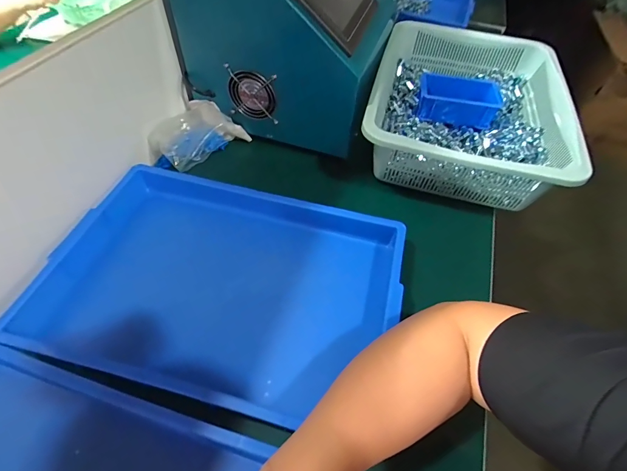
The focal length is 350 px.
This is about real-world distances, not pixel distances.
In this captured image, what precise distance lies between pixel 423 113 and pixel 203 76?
41.0cm

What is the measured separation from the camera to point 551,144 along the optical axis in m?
0.55

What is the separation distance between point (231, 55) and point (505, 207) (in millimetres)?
506

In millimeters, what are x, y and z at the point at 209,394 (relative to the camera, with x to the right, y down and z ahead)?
(-103, 157, 345)

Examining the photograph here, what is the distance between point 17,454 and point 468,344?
0.48 metres

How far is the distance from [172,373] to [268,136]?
0.44 m

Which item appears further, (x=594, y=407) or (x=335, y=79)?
(x=335, y=79)

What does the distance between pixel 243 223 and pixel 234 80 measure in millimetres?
240

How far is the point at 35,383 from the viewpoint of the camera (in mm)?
379

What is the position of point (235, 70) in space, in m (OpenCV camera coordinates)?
(-0.128, -0.271, 0.570)

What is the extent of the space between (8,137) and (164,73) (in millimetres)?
244

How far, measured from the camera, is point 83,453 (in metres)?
0.34

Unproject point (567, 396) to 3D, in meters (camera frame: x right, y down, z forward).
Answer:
(0.179, 0.113, 0.244)

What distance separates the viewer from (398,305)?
41.7cm

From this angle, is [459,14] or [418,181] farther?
[459,14]

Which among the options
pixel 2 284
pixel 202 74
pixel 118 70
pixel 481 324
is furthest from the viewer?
pixel 202 74

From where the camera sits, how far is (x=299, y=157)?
63.9cm

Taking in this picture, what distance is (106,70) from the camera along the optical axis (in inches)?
19.69

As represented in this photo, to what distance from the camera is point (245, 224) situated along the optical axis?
20.73 inches

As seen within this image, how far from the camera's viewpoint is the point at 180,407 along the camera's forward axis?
34.1 cm

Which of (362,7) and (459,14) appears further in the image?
(459,14)

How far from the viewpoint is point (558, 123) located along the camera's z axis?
56.8cm

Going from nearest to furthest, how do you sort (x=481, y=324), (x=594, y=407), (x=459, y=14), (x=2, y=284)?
(x=594, y=407) < (x=481, y=324) < (x=2, y=284) < (x=459, y=14)
